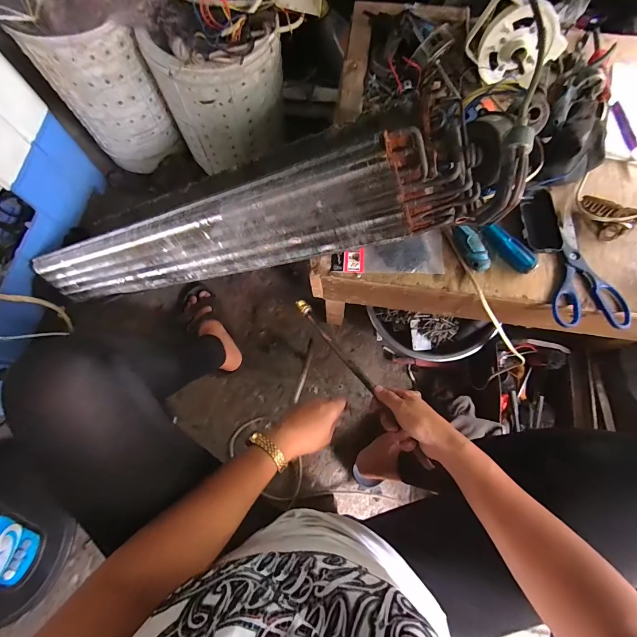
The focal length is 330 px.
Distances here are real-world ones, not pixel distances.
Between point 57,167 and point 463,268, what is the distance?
957 millimetres

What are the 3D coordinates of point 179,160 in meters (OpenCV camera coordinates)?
(-0.389, -0.442, 0.915)

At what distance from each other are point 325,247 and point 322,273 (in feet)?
0.226

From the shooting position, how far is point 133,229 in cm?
56.2

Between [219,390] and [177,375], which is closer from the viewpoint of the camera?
[177,375]

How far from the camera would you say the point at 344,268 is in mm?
513

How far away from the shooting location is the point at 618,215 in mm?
502

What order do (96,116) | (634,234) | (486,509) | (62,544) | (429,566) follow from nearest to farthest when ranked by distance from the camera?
(486,509) → (429,566) → (634,234) → (62,544) → (96,116)

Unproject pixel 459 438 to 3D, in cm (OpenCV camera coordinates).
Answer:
(16.9, 14.3, 39.0)

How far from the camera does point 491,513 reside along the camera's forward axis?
0.349 metres

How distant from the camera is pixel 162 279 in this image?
625 millimetres

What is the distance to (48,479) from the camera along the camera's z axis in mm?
360

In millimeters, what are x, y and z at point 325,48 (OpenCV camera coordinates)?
(19, -723, 874)

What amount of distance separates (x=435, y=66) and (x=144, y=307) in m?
0.846

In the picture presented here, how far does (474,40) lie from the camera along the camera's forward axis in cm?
56.1

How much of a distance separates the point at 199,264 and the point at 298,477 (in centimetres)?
50.1

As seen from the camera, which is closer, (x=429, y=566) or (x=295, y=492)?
(x=429, y=566)

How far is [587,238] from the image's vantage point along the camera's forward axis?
0.521 meters

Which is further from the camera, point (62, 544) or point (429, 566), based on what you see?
point (62, 544)

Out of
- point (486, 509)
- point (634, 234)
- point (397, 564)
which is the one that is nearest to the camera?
point (486, 509)

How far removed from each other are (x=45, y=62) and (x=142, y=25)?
0.705 ft

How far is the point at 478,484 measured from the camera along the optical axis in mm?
362

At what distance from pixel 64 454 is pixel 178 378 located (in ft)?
0.700
